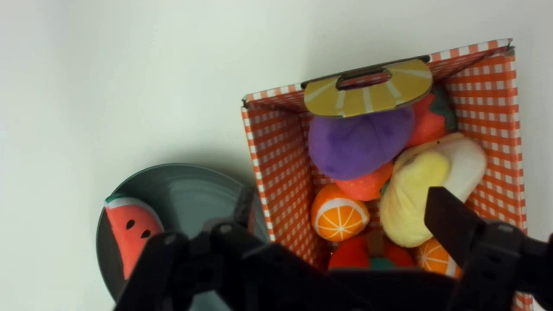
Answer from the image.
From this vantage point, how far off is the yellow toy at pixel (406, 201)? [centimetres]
24.4 centimetres.
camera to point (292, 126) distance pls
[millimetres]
300 millimetres.
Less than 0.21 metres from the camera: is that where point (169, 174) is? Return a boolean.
False
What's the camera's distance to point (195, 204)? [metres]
0.381 metres.
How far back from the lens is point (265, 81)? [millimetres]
334 millimetres.
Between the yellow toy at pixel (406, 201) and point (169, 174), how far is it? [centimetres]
25.5 centimetres.
